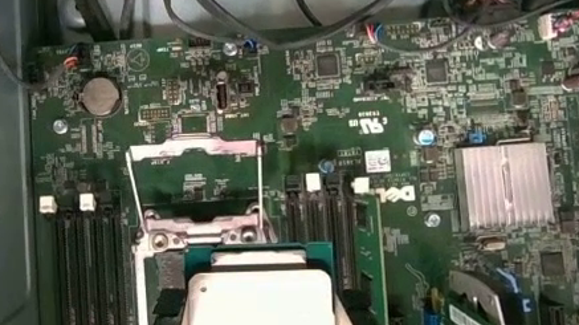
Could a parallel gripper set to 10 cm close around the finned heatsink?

yes

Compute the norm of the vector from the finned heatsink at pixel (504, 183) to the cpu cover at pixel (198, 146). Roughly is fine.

approx. 16 cm

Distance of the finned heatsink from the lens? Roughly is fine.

approx. 27 cm

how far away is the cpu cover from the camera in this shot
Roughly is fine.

approx. 28 cm

